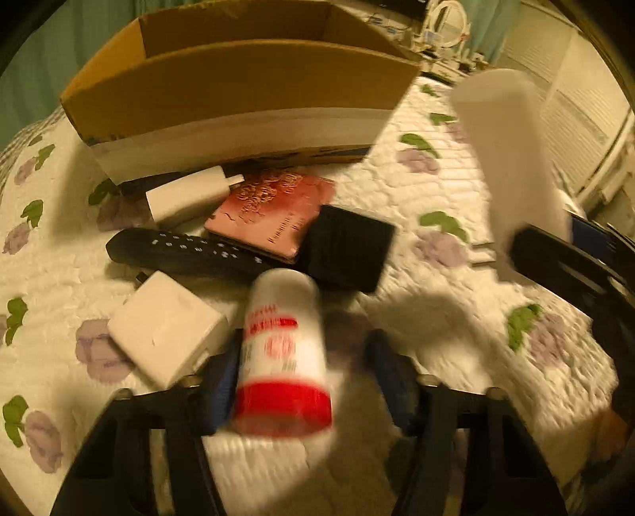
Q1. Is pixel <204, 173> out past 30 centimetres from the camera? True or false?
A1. False.

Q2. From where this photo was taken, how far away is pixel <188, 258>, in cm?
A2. 11.8 centimetres.

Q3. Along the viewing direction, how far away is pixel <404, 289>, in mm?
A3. 145 millimetres.

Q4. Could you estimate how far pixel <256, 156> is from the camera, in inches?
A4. 5.7 inches.

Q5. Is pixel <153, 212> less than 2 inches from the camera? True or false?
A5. False.

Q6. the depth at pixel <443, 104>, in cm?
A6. 25.5 centimetres.

